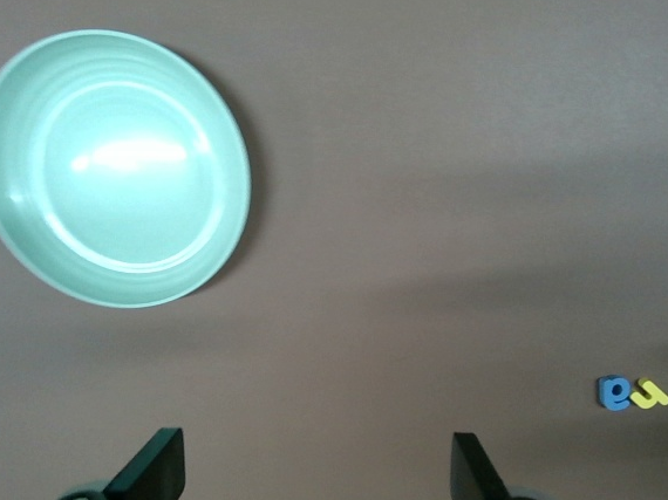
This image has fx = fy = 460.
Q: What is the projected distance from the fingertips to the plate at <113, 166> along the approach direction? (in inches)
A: 7.8 inches.
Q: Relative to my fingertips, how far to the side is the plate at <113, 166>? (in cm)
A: Left 17.2 centimeters.
